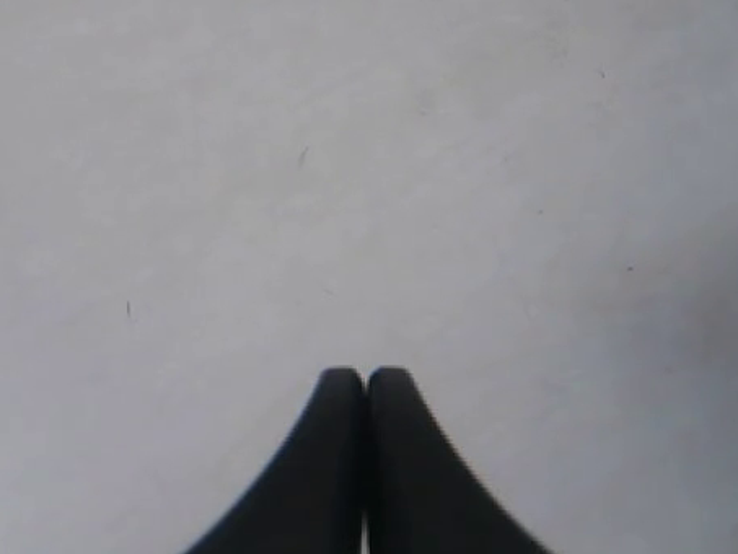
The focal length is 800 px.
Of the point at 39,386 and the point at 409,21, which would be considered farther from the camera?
the point at 409,21

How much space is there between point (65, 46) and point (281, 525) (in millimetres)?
269

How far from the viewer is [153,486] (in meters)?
0.27

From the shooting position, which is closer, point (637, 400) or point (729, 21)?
point (637, 400)

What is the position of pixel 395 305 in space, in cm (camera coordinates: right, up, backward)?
(0.9, -1.0, -29.2)

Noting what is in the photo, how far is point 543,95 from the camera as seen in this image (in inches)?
12.29

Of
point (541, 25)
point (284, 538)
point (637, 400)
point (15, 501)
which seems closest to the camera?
point (284, 538)

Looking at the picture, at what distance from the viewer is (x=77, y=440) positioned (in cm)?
27.5

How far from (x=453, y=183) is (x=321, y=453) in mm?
221

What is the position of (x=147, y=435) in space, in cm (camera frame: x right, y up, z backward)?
(-7.5, -5.3, -27.7)

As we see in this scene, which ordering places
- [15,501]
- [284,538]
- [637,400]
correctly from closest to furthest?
[284,538]
[15,501]
[637,400]

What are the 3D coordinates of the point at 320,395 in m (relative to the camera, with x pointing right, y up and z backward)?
(-0.006, -0.015, -0.107)

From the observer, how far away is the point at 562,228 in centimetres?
30.3

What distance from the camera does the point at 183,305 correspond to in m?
0.29

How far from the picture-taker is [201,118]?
29.8 cm

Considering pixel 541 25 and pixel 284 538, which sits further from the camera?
pixel 541 25

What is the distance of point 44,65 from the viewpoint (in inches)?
11.66

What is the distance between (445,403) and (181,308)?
0.10 metres

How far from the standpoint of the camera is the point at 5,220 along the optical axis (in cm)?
28.5

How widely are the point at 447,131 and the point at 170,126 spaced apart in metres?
0.10

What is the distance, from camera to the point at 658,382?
296 mm

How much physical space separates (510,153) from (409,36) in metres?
0.06

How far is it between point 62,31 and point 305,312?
142 millimetres
